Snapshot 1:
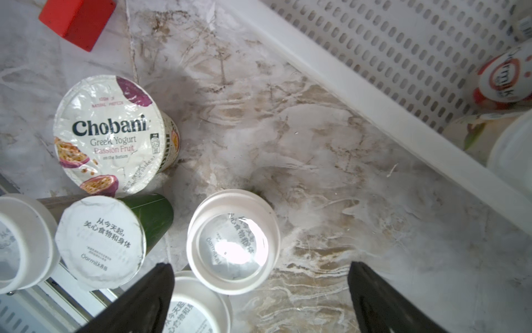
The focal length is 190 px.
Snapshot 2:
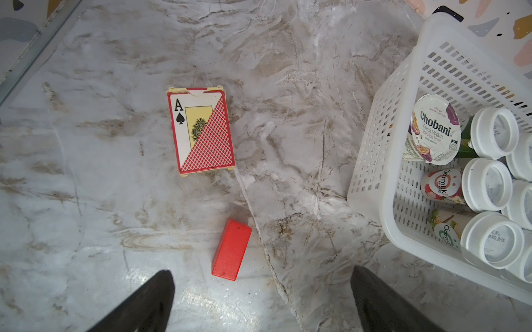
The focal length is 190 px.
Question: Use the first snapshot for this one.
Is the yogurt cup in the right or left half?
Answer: left

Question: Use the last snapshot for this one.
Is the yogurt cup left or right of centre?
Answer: right

